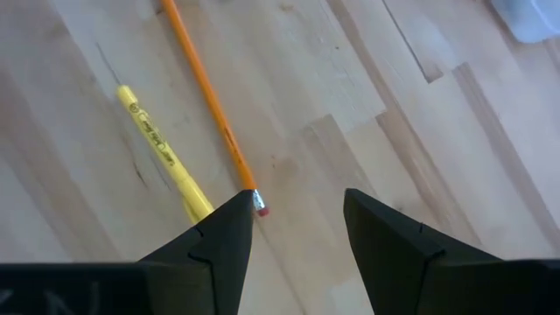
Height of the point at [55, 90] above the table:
0.0 inches.
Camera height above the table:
8.1 inches.
